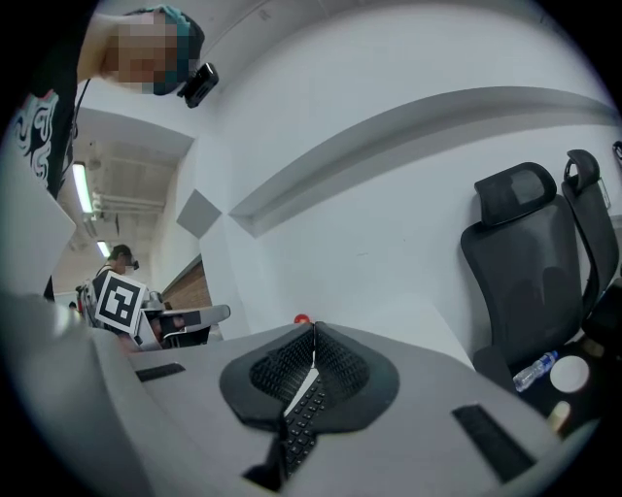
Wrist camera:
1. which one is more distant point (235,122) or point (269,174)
point (235,122)
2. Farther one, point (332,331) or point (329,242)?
point (329,242)
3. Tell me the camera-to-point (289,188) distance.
about 30.4 inches
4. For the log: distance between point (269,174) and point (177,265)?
about 77.4 inches
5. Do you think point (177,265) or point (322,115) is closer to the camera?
point (322,115)
